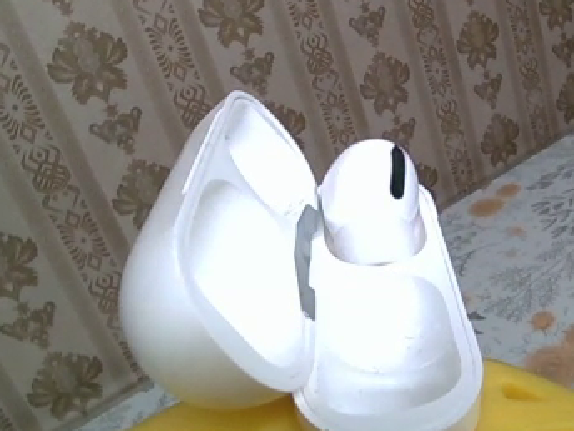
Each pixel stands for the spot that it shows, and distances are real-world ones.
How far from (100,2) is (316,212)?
541mm

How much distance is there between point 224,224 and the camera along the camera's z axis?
77mm

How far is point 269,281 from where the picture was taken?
0.252 feet

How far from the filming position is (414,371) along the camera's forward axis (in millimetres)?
74

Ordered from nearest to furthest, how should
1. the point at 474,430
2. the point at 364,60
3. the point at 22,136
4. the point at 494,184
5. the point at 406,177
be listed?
the point at 474,430
the point at 406,177
the point at 22,136
the point at 364,60
the point at 494,184

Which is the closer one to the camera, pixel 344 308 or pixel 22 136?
pixel 344 308

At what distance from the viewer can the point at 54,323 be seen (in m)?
0.65

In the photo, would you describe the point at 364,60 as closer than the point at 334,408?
No

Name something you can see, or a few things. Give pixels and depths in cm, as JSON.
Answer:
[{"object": "charging case", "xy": [396, 381], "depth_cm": 7.3}]

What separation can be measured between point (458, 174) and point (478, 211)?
0.09 meters

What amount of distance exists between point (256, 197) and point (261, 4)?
1.929ft

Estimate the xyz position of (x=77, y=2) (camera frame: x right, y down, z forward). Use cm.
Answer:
(-17.9, -18.4, 57.4)

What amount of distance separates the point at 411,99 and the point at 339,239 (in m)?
0.68

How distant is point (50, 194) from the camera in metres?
0.61

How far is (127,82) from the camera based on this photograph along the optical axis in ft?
2.00

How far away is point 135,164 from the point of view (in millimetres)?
635

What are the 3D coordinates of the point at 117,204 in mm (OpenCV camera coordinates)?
(-157, -12, 638)

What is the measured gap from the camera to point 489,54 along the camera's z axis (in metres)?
0.77
